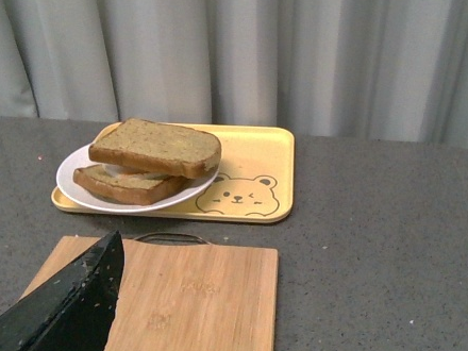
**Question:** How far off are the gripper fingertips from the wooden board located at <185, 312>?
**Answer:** about 315 millimeters

